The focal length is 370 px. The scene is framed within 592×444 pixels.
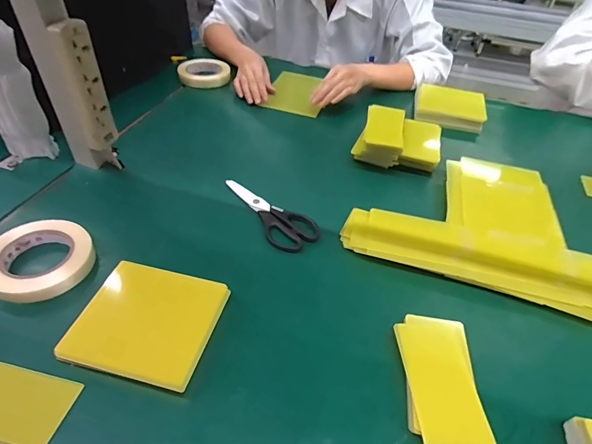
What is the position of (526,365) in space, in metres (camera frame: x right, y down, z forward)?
(0.270, 0.169, 0.428)

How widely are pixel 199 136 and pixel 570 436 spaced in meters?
0.72

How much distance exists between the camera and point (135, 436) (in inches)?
13.04

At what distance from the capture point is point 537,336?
0.46 metres

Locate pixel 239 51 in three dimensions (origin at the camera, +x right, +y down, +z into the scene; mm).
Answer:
(-130, -385, 895)

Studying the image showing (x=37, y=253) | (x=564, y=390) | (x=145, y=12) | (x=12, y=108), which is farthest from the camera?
(x=145, y=12)

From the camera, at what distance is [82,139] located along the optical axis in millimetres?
593

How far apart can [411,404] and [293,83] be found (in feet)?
2.46

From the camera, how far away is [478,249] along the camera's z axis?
524 millimetres

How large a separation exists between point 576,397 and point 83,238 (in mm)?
606

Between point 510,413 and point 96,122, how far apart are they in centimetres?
63.8

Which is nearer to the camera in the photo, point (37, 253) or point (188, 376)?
point (188, 376)

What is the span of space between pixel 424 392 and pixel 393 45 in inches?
35.76

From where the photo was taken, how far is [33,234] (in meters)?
0.48

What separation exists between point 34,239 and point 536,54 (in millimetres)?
1064

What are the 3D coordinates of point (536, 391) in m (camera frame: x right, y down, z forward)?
(0.267, 0.189, 0.403)

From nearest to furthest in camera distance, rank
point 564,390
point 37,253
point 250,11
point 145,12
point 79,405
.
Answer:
point 79,405 < point 564,390 < point 37,253 < point 145,12 < point 250,11

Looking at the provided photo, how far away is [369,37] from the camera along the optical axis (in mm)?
1014

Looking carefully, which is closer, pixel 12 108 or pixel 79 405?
pixel 79 405

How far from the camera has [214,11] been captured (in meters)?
1.01

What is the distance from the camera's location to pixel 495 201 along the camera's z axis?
604 millimetres

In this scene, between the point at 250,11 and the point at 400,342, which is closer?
the point at 400,342

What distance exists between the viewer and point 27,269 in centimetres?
47.3
